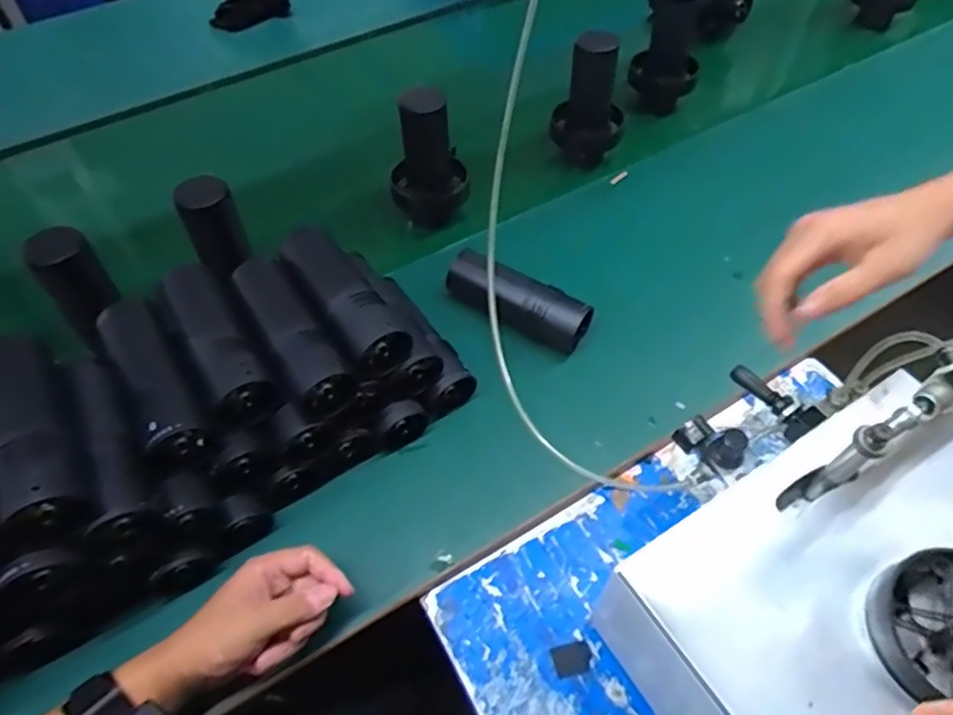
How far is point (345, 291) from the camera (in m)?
0.578
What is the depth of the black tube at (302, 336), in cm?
57.6
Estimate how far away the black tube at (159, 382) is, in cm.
54.1
